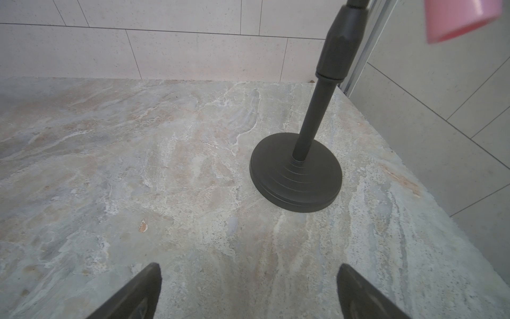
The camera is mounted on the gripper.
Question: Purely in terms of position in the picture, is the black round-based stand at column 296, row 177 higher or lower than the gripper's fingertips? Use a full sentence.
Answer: The black round-based stand at column 296, row 177 is higher in the picture.

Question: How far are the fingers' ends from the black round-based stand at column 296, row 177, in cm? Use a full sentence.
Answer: The separation between the fingertips and the black round-based stand at column 296, row 177 measures 13.8 centimetres.

